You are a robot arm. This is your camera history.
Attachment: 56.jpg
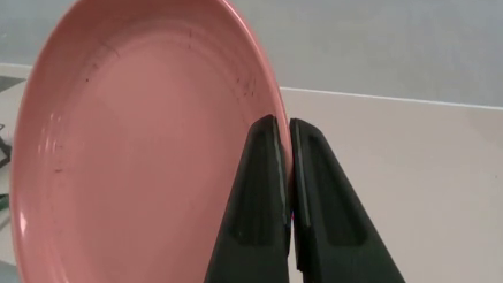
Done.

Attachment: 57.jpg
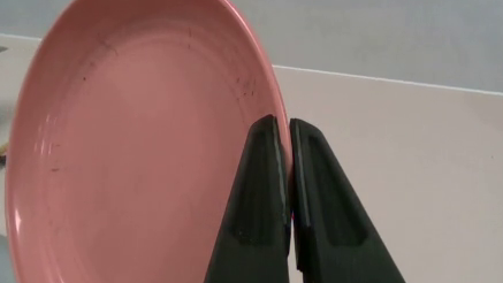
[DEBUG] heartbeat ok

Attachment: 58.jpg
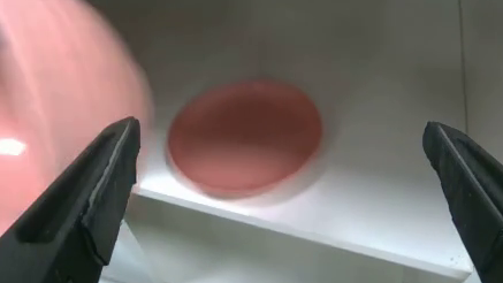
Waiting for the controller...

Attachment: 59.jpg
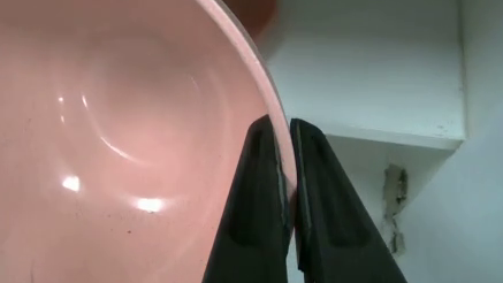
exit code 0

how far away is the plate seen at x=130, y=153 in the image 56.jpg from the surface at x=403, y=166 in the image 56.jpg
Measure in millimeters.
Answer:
Approximately 609 millimetres.
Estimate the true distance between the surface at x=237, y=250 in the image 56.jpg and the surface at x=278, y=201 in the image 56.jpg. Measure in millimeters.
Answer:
Roughly 18 millimetres.
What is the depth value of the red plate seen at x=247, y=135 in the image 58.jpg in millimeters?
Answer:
433 millimetres or so.
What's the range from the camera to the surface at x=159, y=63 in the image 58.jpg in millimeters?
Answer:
Roughly 575 millimetres.
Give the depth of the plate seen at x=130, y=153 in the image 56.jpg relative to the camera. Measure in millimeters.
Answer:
I'd say 177 millimetres.
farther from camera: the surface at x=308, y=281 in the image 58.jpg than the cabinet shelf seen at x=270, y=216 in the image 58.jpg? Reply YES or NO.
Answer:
YES
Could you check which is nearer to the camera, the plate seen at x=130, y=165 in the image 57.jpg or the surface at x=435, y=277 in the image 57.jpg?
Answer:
It's the plate seen at x=130, y=165 in the image 57.jpg.
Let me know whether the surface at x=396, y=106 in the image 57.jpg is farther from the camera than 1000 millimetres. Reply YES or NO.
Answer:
NO
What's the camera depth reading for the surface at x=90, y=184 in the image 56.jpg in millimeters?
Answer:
Close to 190 millimetres.
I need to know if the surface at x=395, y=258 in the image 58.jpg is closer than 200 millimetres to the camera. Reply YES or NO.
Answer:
NO
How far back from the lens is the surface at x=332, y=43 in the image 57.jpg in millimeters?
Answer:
The depth is 798 millimetres.
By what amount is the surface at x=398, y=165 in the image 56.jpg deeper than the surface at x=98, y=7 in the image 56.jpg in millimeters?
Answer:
It's 521 millimetres deeper.
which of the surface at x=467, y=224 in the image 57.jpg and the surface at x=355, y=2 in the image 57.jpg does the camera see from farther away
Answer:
The surface at x=355, y=2 in the image 57.jpg sits farther back.
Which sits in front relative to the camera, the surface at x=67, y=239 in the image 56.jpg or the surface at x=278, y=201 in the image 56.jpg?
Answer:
The nearer one is the surface at x=278, y=201 in the image 56.jpg.
